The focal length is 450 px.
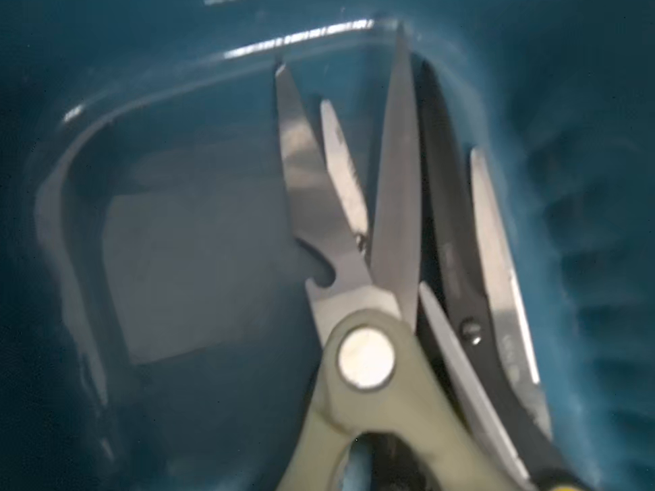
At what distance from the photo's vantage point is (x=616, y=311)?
0.114 metres

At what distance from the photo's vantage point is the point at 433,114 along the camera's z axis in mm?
125

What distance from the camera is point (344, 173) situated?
0.413 ft

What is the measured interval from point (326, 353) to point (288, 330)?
2.4 centimetres

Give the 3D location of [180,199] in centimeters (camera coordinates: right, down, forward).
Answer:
(-3.9, -1.1, 13.0)

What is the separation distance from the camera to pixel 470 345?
4.40 inches

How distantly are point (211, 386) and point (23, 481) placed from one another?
44mm

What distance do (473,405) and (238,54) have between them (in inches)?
4.27

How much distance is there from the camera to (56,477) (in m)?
0.118

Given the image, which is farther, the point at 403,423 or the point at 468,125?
the point at 468,125

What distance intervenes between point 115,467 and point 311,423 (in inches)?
2.15

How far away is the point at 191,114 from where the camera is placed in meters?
0.133

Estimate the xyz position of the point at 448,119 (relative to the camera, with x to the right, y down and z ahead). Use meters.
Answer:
(0.034, -0.033, 0.125)

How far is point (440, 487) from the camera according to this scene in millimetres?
95

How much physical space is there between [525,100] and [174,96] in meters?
0.096

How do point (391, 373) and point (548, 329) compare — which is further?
point (548, 329)

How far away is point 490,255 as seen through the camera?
118 mm

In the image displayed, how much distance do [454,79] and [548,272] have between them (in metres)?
0.061

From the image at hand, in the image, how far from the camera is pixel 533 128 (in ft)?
0.405

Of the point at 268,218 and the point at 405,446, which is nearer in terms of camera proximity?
the point at 405,446

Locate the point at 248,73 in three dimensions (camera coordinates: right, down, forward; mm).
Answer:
(-21, -44, 134)
